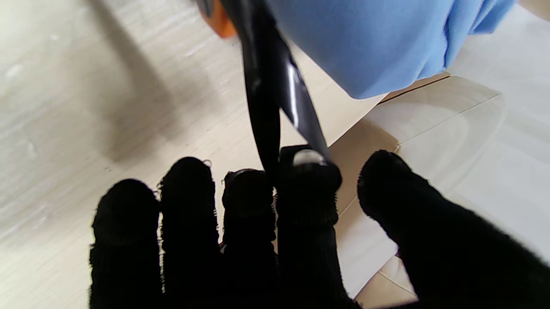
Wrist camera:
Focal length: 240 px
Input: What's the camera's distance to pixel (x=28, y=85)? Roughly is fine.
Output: 8 cm.
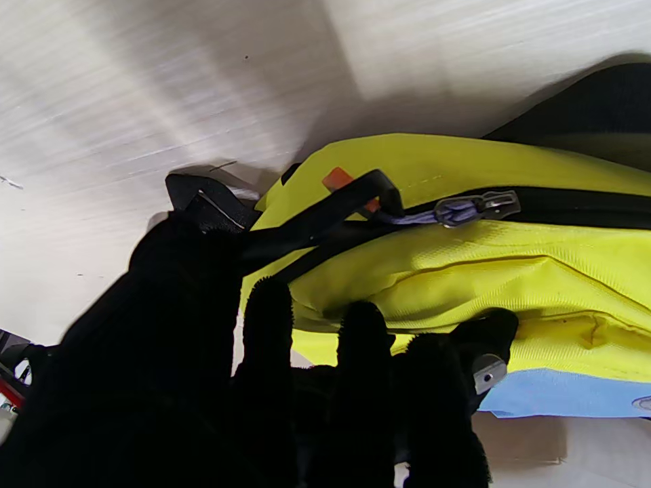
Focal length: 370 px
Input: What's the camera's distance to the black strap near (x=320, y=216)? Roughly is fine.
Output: 12 cm.
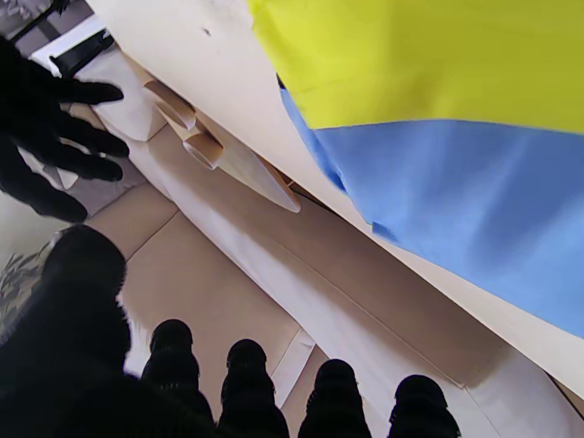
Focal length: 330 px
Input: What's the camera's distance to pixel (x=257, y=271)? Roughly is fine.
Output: 60 cm.
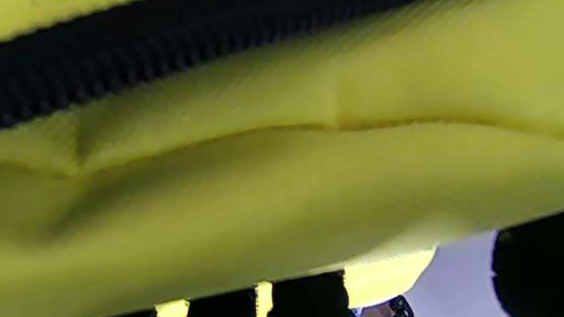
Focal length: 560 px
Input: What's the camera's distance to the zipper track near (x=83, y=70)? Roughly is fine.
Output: 6 cm.
